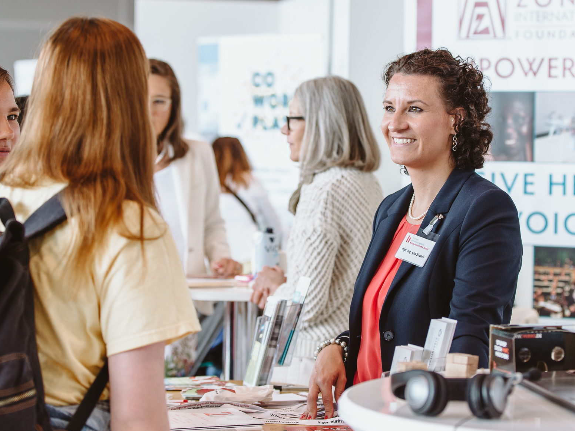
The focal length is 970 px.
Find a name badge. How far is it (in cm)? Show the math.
Location: (419, 245)
Endpoints: (405, 260), (442, 215)
Span in pixels = √((442 - 405)² + (260 - 215)²) = 58 px
True span ≈ 10.8 cm
Depth = focal length · true span / span in pixels = 970 · 10.8 / 58 = 180.6 cm
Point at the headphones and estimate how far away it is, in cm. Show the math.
Location: (448, 389)
Endpoints: (392, 389), (532, 378)
Span in pixels = √((532 - 392)² + (389 - 378)²) = 140 px
True span ≈ 18.6 cm
Depth = focal length · true span / span in pixels = 970 · 18.6 / 140 = 128.9 cm
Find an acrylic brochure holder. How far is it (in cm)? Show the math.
Location: (275, 335)
Endpoints: (253, 384), (303, 277)
Span in pixels = √((303 - 253)² + (384 - 277)²) = 118 px
True span ≈ 24.7 cm
Depth = focal length · true span / span in pixels = 970 · 24.7 / 118 = 203.0 cm
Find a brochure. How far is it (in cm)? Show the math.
Location: (292, 323)
Endpoints: (280, 365), (304, 277)
Span in pixels = √((304 - 280)² + (365 - 277)²) = 91 px
True span ≈ 19.2 cm
Depth = focal length · true span / span in pixels = 970 · 19.2 / 91 = 204.7 cm
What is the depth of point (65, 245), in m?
1.381
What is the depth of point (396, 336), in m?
1.815
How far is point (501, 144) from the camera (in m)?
2.937
